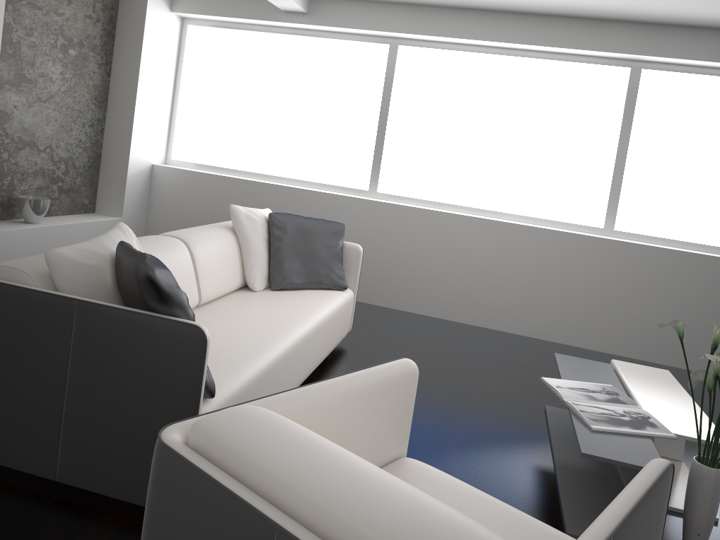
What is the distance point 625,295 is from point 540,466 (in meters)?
2.37

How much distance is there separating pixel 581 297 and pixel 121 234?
3.58 m

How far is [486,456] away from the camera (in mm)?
2873

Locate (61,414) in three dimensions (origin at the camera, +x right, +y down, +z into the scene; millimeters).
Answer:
(-960, 461, 2077)

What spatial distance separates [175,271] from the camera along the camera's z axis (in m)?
2.92

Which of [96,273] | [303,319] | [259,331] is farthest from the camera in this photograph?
[303,319]

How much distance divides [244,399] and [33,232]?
9.68ft

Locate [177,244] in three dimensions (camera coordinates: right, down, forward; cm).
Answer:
(-88, -12, 303)

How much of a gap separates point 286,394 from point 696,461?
1.69m

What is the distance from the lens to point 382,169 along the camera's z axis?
5398 mm

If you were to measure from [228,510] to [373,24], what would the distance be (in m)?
4.58

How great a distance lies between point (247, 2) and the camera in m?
5.21

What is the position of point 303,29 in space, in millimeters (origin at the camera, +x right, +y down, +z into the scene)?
(-507, -2133, 5329)

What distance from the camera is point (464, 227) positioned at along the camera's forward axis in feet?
16.5

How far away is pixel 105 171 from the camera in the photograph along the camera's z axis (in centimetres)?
541

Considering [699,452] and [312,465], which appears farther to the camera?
[699,452]

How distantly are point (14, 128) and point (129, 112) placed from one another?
1040 millimetres

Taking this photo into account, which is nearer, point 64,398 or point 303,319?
point 64,398

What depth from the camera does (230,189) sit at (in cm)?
551

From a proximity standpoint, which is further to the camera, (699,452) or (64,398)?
(699,452)

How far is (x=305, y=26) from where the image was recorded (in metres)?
5.20

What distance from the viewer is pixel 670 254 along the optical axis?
4.65 m

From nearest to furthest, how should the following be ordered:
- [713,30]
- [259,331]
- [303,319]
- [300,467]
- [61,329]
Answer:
[300,467] → [61,329] → [259,331] → [303,319] → [713,30]
